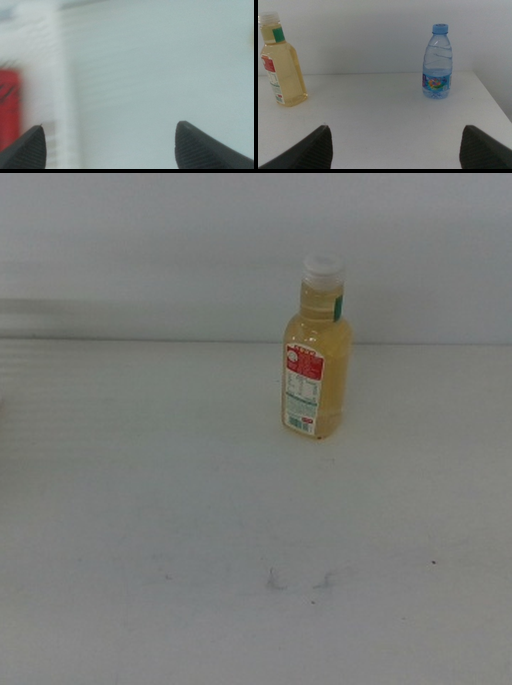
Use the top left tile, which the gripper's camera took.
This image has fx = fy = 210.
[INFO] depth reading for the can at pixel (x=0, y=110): 34.2 centimetres.
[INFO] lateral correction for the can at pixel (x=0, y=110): 16.8 centimetres to the left.
